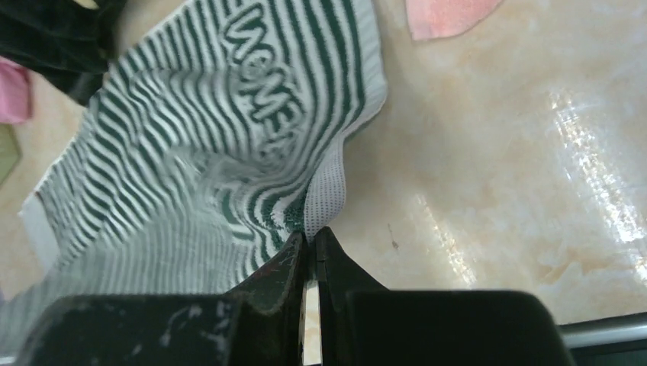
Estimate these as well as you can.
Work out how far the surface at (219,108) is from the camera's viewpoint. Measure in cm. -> Approximately 32.0cm.
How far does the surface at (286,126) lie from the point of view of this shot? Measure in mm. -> Approximately 295mm.
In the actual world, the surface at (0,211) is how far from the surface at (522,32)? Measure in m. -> Approximately 0.850m.
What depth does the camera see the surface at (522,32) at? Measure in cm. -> Approximately 20.9cm.
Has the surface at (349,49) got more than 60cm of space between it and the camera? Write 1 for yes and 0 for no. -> 0
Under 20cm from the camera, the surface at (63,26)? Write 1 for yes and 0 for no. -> 0
